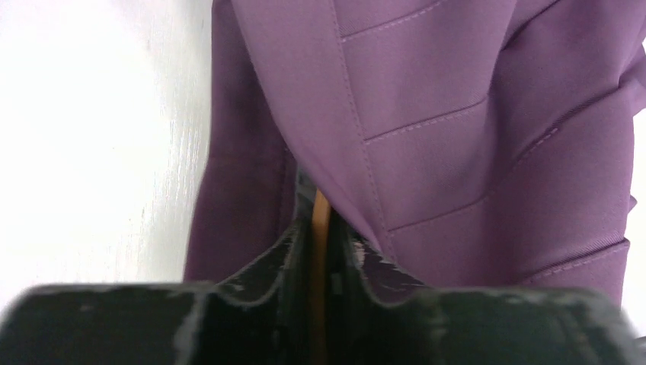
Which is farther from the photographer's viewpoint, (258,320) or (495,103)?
(495,103)

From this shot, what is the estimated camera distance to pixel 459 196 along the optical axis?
0.163 m

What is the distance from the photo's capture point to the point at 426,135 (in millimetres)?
152

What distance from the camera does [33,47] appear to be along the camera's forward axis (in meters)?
0.126

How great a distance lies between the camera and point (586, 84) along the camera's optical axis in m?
0.162

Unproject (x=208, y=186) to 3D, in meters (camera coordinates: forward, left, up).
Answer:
(0.147, 0.054, -0.001)

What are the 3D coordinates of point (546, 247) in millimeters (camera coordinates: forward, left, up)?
(154, -103, -30)

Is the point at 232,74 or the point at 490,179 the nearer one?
the point at 232,74

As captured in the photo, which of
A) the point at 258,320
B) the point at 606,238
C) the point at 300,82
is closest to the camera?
the point at 258,320

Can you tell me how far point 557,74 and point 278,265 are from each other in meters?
0.169

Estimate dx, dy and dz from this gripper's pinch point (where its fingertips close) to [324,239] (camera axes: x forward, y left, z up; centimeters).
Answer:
(-2.2, -0.1, -0.3)

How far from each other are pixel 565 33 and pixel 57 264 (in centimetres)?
26.7

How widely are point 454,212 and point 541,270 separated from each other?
0.153 ft

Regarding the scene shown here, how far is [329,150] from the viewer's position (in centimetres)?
13.5

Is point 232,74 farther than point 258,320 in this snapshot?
Yes

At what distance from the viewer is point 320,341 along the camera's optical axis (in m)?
0.113

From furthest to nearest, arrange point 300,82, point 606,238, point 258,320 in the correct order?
point 606,238
point 300,82
point 258,320

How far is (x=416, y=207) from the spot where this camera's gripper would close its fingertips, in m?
0.046

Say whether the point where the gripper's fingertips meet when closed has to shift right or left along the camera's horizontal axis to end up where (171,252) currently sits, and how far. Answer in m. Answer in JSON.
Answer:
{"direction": "left", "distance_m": 0.075}

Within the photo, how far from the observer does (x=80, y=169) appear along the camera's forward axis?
139mm

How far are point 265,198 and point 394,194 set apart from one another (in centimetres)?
5.9

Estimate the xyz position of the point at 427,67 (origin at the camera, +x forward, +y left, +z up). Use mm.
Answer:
(146, -44, 52)

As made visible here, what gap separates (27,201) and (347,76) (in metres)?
0.142

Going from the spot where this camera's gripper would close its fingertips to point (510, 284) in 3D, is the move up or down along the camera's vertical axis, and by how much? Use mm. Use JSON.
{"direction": "down", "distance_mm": 29}

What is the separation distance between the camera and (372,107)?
143 millimetres

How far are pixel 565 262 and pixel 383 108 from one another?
11.1 cm

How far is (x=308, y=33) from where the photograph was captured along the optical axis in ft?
0.414
